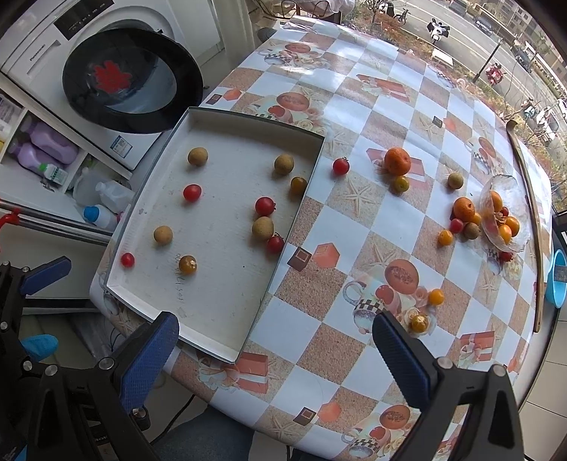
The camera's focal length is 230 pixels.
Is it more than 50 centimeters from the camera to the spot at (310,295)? no
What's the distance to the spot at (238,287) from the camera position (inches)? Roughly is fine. 10 inches
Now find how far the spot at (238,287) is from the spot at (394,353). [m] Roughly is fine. 0.21 meters
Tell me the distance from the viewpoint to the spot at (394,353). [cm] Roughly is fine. 8 centimeters
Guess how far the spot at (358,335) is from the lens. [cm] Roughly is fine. 25 centimeters
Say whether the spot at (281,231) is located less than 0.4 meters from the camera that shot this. yes
